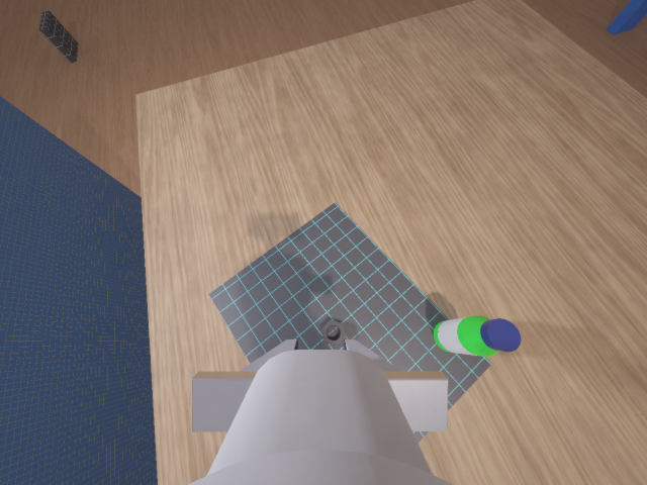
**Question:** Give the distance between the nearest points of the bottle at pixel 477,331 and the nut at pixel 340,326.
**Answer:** approximately 12.6 cm

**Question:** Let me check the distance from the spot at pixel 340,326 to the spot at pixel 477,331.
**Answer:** approximately 16.7 cm

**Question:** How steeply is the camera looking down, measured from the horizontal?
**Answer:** approximately 68 deg

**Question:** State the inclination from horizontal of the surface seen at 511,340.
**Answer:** approximately 0 deg

